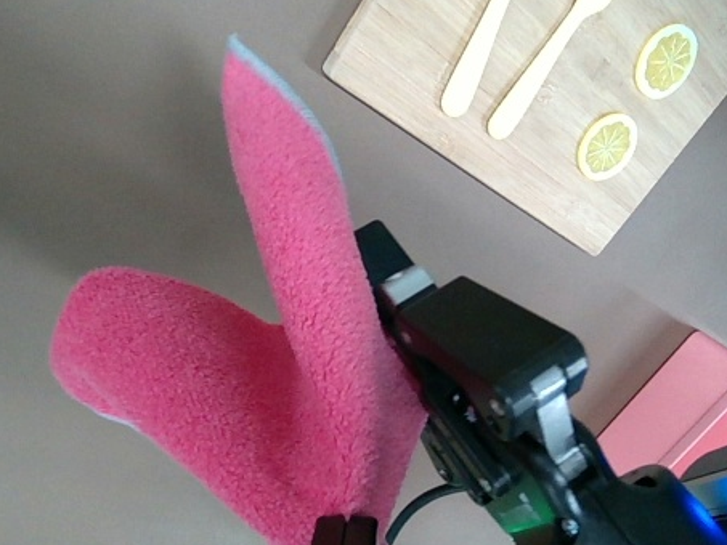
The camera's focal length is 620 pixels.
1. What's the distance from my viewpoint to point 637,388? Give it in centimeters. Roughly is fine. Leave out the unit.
81
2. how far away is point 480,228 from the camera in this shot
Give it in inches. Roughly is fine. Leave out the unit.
22
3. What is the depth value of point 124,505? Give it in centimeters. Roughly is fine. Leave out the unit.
56
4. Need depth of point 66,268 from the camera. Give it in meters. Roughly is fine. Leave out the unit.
0.43
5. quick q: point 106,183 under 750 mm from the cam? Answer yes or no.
Yes.
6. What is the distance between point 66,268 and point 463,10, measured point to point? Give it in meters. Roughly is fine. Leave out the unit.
0.33
